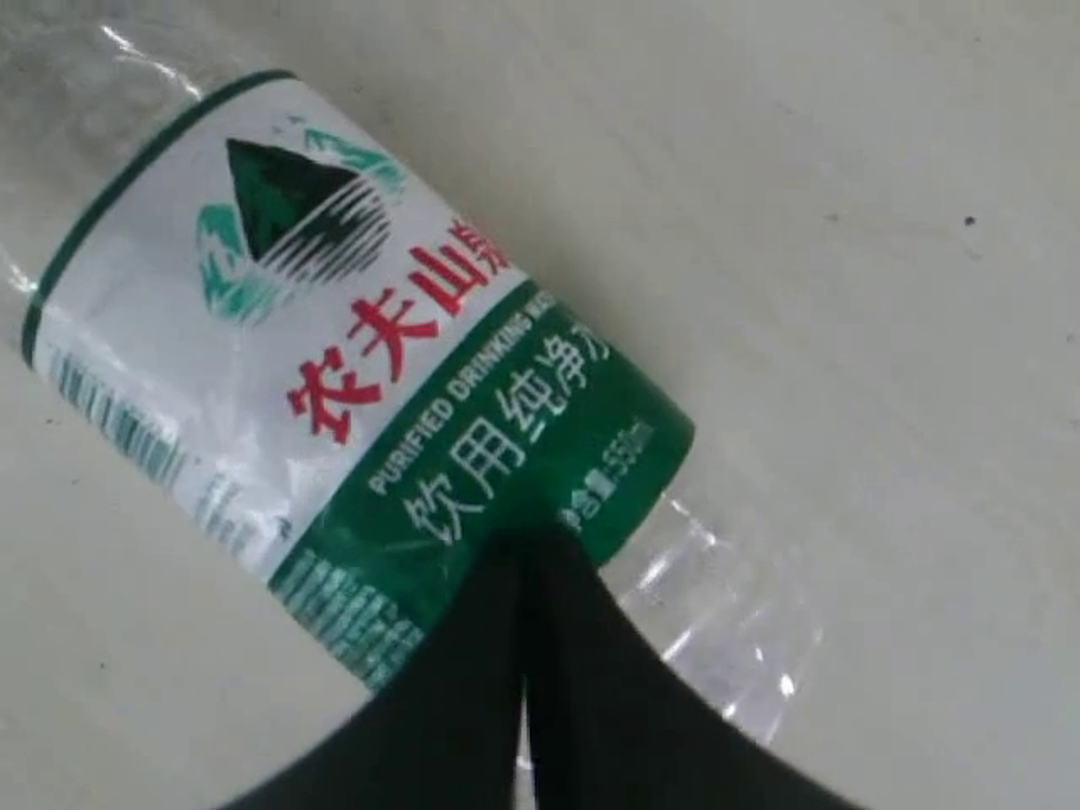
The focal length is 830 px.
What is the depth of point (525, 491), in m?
0.12
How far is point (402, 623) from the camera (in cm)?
12.0
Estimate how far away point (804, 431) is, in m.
0.16
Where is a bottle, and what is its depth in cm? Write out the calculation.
Location: (309, 346)
Edge pixels: (229, 549), (497, 247)
Size in the image = √((497 - 229)² + (549 - 247)²) = 404 px
Real size ≈ 6.2 cm
Depth = focal length · real size / size in the image = 830 · 6.2 / 404 = 12.7 cm
